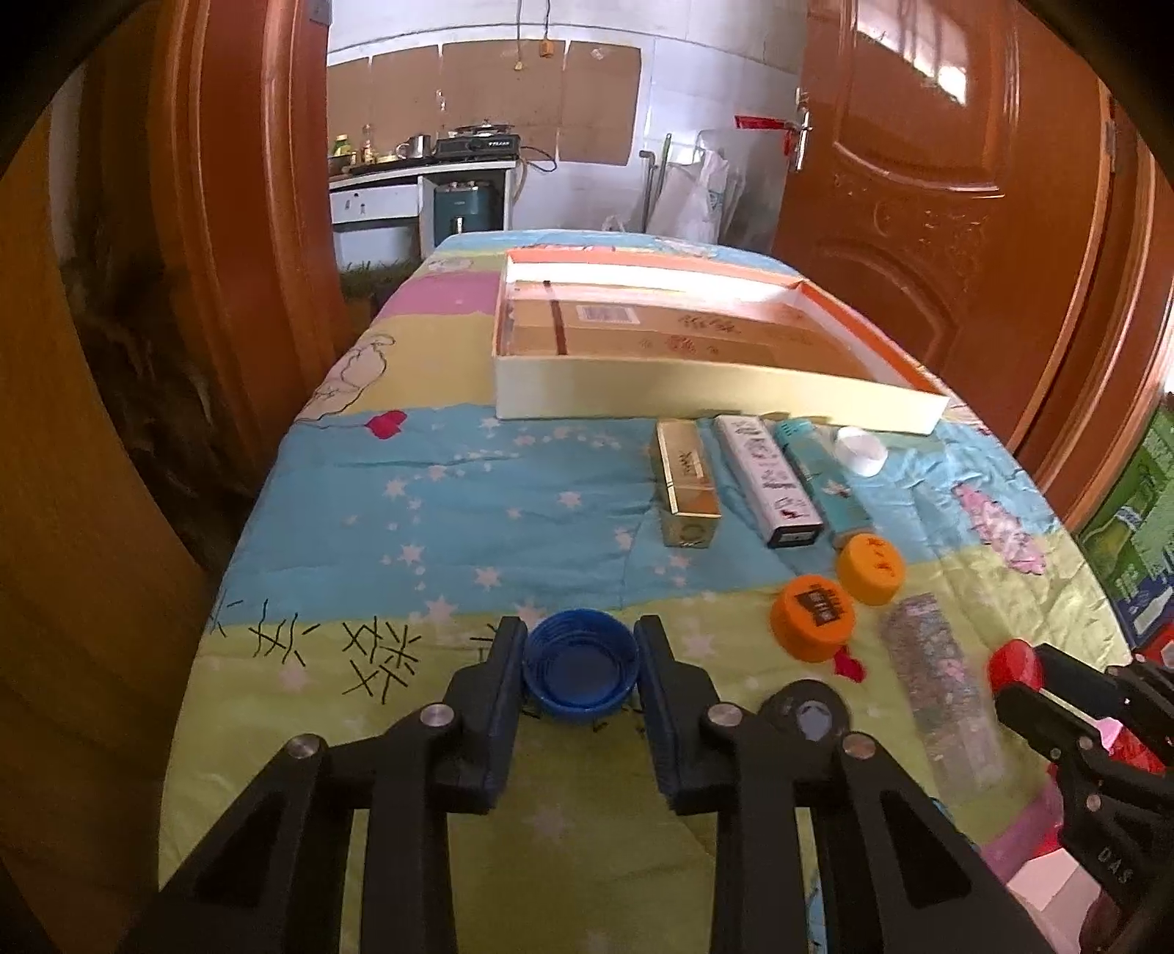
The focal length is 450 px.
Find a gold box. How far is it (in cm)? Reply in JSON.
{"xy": [687, 485], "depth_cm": 16.8}
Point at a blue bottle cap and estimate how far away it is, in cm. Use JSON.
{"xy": [579, 672], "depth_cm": 11.3}
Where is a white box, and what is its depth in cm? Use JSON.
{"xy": [767, 481], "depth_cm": 18.2}
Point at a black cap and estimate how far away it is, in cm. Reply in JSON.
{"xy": [808, 716], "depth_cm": 10.9}
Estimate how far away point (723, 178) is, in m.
1.198
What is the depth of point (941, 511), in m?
0.194
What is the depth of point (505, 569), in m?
0.151
